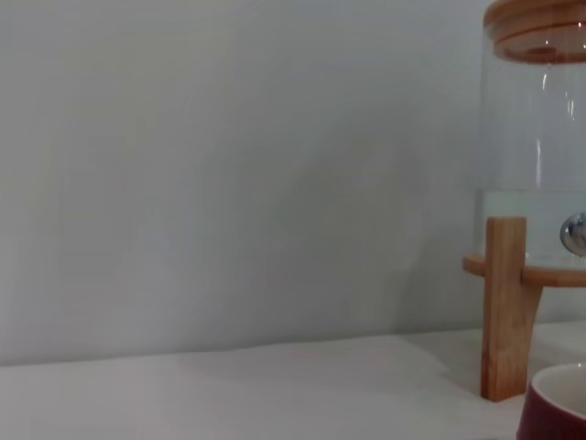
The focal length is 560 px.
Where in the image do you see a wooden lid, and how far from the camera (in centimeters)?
[539,27], 43.6 centimeters

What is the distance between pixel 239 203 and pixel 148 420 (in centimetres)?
22.8

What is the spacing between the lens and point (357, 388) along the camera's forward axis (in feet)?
1.46

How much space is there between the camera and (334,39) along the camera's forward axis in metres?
0.55

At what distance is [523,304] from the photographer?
433 millimetres

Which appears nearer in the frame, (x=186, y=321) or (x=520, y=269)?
(x=520, y=269)

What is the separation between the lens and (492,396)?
423mm

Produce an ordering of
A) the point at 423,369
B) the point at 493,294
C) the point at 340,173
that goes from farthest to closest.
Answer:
the point at 340,173
the point at 423,369
the point at 493,294

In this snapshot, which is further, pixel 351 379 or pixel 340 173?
pixel 340 173

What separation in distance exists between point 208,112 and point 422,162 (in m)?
0.23

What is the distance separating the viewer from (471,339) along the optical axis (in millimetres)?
595

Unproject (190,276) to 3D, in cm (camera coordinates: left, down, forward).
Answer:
(9.2, 5.2, 53.7)

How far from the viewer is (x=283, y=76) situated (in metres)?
0.54

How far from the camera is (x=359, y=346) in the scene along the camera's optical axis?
56.0 cm

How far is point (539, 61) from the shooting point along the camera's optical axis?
1.479 ft

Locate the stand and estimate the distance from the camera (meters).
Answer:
[504, 306], 0.419 meters

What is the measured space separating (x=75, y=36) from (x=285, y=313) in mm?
322

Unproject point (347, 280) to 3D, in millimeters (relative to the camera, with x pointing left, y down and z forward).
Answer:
(-64, 61, 587)

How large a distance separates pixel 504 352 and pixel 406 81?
295 mm
